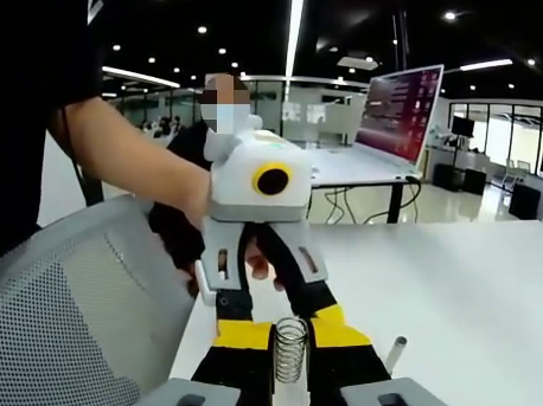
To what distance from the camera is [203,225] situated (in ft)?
0.615

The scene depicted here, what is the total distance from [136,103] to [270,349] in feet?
21.362

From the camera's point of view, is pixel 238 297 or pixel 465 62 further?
pixel 465 62

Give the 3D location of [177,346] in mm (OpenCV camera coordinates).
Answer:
(-117, 172, 253)

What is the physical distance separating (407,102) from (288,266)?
50.8cm

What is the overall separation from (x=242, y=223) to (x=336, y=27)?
14.797 ft

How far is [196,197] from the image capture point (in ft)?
0.828

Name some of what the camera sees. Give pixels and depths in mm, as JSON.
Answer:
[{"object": "spring", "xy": [289, 349], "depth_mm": 105}]

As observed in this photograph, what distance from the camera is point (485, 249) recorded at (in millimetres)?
439

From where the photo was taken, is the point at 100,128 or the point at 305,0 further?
the point at 305,0

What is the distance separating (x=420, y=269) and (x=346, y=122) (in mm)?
5422

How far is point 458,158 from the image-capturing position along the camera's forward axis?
4027 millimetres

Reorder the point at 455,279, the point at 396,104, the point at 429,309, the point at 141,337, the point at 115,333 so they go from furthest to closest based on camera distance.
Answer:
the point at 396,104 → the point at 455,279 → the point at 429,309 → the point at 141,337 → the point at 115,333

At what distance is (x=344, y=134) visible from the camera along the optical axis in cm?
531.5

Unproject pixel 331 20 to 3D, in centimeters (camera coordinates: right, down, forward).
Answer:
(91.4, -294.9, 317.4)

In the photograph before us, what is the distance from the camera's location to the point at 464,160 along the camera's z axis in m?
3.991

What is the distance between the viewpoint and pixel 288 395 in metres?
0.187

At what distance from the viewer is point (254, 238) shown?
0.214 metres
